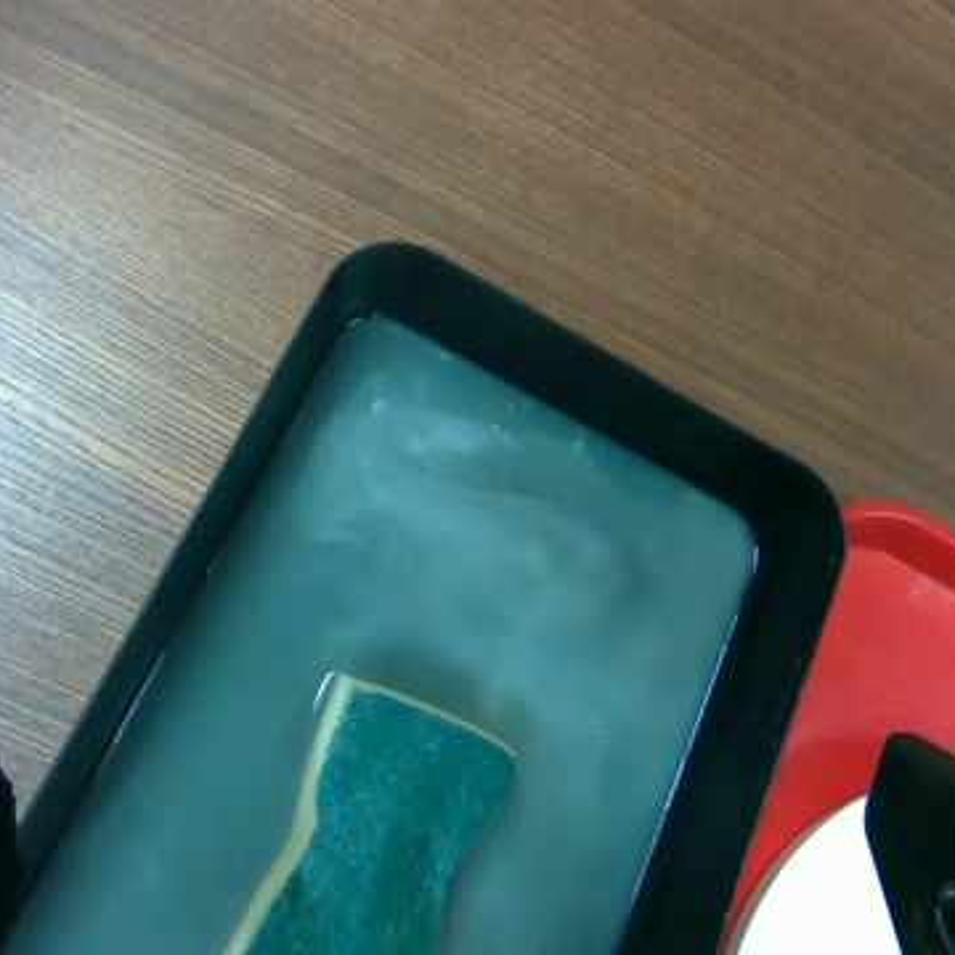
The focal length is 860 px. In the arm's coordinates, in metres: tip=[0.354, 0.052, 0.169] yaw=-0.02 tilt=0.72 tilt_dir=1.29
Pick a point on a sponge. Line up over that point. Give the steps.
Sponge: pixel (385, 794)
Where the gripper would land: (304, 720)
Error right in the image ≈ 0.021 m
Error up in the image ≈ -0.019 m
Image right, in the arm's axes = (cos(yaw), sin(yaw)) = (cos(-0.02), sin(-0.02)) = (1.000, -0.020)
Image up, in the arm's axes = (-sin(yaw), cos(yaw)) = (0.020, 1.000)
Move = error right × image right + error up × image up = 0.021 × (1.000, -0.020) + (-0.019) × (0.020, 1.000) = (0.021, -0.019) m
Target = tip + move = (0.354, 0.052) + (0.021, -0.019) = (0.375, 0.033) m
Distance to move = √(0.021² + (-0.019)²) = 0.028 m
Lined up already (within 0.02 m)? 0.028 ≥ 0.02, so no
